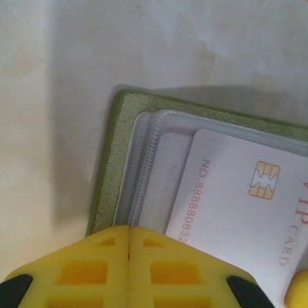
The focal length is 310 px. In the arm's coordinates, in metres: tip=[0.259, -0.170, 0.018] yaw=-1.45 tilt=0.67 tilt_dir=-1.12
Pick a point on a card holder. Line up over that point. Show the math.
Card holder: at (112, 150)
Going straight down, the gripper lands at: (114, 230)
Gap right in the image ≈ -0.002 m
Gap up in the image ≈ 0.028 m
Image right, in the arm's axes = (cos(yaw), sin(yaw)) = (cos(-1.45), sin(-1.45)) = (0.121, -0.993)
Image up, in the arm's axes = (-sin(yaw), cos(yaw)) = (0.993, 0.121)
Move = gap right × image right + gap up × image up = -0.002 × (0.121, -0.993) + 0.028 × (0.993, 0.121) = (0.028, 0.005) m
New position = tip + move = (0.259, -0.170) + (0.028, 0.005) = (0.287, -0.165) m
Length of the move = √(0.028² + 0.005²) = 0.028 m
Lined up before the move (within 0.02 m)? 0.028 ≥ 0.02, so no
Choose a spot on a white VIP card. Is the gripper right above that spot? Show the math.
White VIP card: at (251, 205)
Going straight down, the gripper lands at: (114, 230)
Gap right in the image ≈ 0.034 m
Gap up in the image ≈ 0.009 m
Image right, in the arm's axes = (cos(yaw), sin(yaw)) = (cos(-1.45), sin(-1.45)) = (0.121, -0.993)
Image up, in the arm's axes = (-sin(yaw), cos(yaw)) = (0.993, 0.121)
Move = gap right × image right + gap up × image up = 0.034 × (0.121, -0.993) + 0.009 × (0.993, 0.121) = (0.013, -0.033) m
New position = tip + move = (0.259, -0.170) + (0.013, -0.033) = (0.272, -0.203) m
Length of the move = √(0.013² + (-0.033)²) = 0.035 m
Lined up (within 0.02 m)? 0.035 ≥ 0.02, so no
